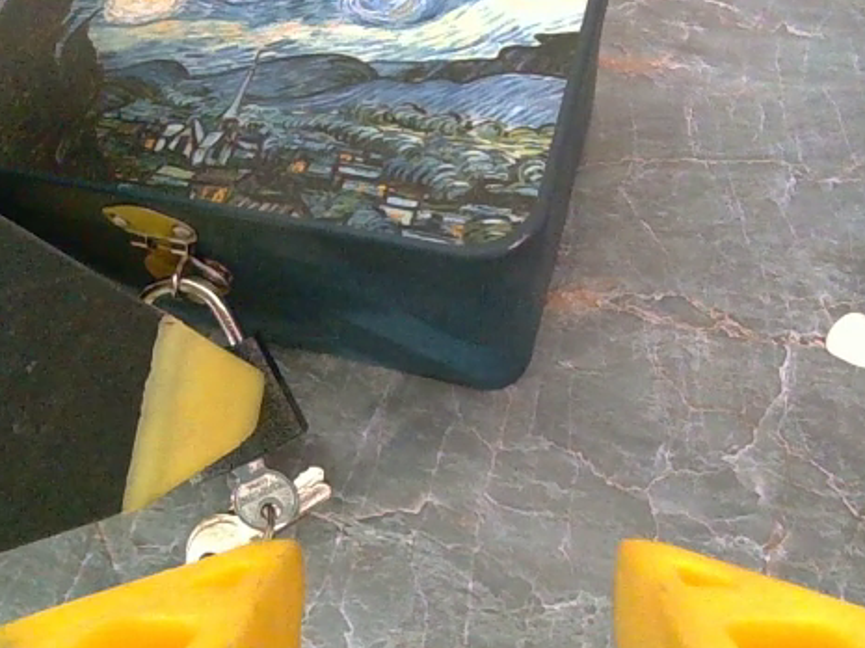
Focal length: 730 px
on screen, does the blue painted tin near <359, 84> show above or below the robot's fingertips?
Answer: above
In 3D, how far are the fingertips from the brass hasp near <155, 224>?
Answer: 11.0 centimeters
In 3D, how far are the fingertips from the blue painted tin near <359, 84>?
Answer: 11.3 centimeters
